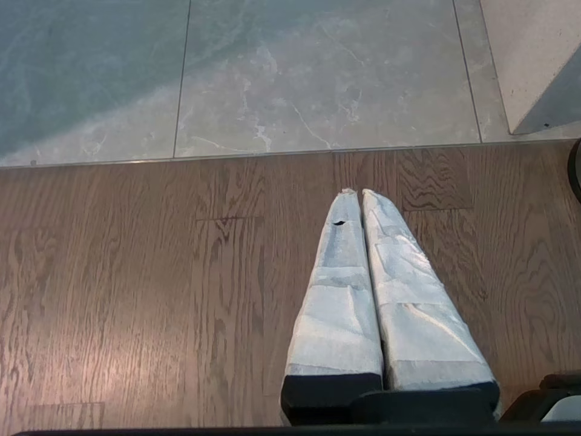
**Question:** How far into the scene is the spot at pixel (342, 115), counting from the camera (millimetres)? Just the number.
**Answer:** 817

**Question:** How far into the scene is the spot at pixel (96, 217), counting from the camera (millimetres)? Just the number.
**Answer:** 788

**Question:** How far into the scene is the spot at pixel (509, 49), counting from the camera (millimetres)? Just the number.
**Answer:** 748

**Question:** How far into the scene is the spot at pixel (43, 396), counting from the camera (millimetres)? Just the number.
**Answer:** 688

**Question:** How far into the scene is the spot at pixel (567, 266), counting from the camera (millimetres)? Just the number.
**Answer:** 663

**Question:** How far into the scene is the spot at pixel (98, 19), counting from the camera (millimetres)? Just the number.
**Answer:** 973

